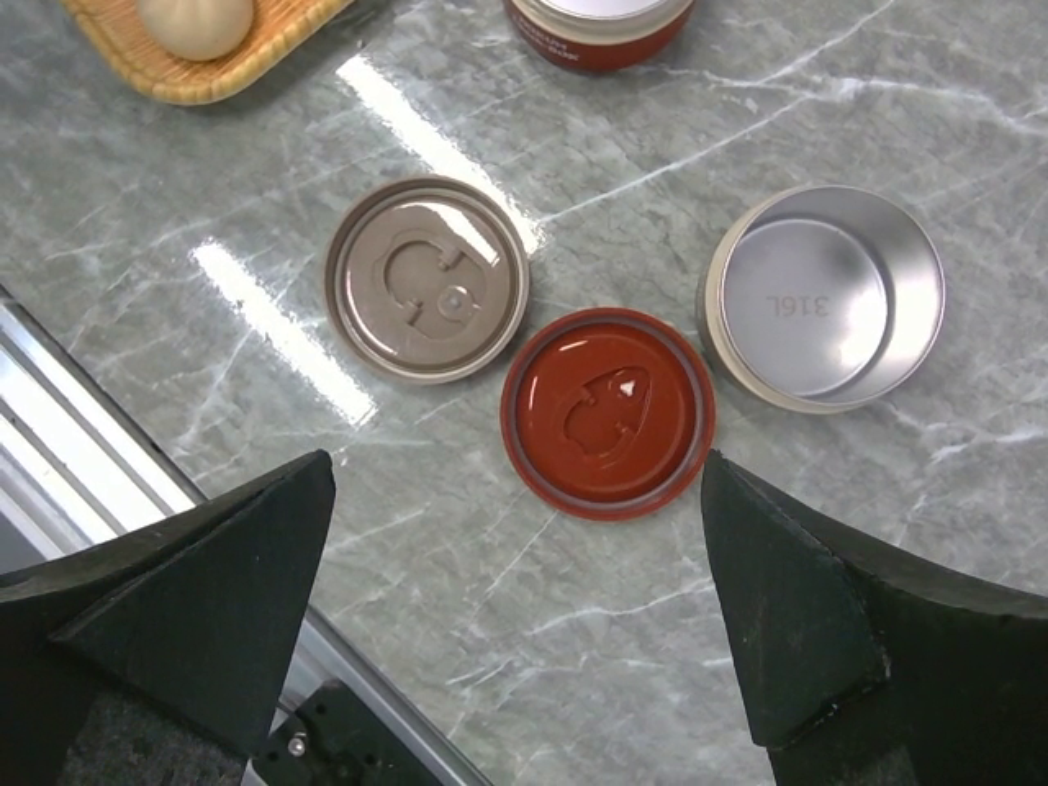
The width across the steel bowl seen at (824, 290) works out to 11.5 centimeters.
Seen from the camera, the woven tray lies at a depth of 35.8 centimeters.
To fit around the red lid seen at (609, 410), the fingers should spread 11.8 centimeters.
The brown lid seen at (428, 266) and the steel bowl seen at (824, 290) are 22.4 centimeters apart.
From the image, the width of the brown lid seen at (428, 266) is estimated at 11.5 centimeters.
